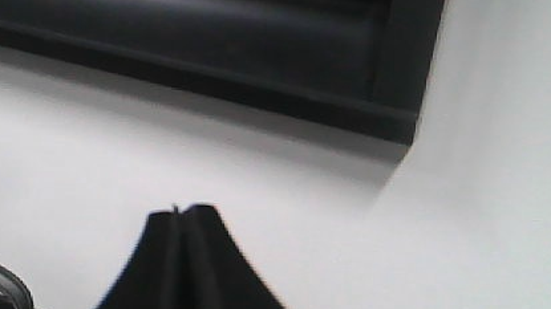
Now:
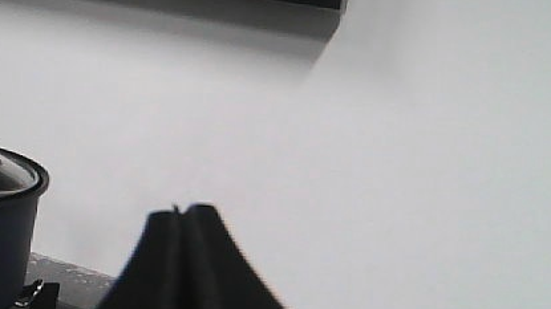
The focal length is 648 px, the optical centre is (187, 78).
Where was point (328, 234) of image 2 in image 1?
out of view
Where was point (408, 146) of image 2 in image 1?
[488, 294]
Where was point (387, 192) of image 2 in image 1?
out of view
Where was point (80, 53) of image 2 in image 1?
[122, 155]
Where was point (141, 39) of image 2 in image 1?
[187, 145]
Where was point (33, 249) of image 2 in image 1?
out of view
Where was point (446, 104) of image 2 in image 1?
[535, 250]
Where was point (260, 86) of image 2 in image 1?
[318, 209]
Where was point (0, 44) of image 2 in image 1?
[41, 138]
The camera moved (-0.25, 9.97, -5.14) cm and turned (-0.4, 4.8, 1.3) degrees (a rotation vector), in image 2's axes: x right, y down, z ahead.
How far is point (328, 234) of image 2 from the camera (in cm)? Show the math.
Match in image 1: out of view, so can't triangulate
Estimated depth ≈ 60.8 cm
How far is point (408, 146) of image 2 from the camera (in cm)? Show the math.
Match in image 1: (488, 294)
Lens distortion: small
Without the rotation = (488, 294) rotated by (0.4, -4.8, -1.3) degrees = (428, 276)
Parallax in y = 276 − 146 = 130 px
Pixels from centre = 276 − 78 = 198 px
Depth = (focal length × move down − pixels from centre × move ahead) ÷ parallax = (648 × 9.97 − 198 × (-5.14)) ÷ 130 = (6460.56 − (-1017.72)) ÷ 130 = 7478.28 ÷ 130 = 57.5 cm
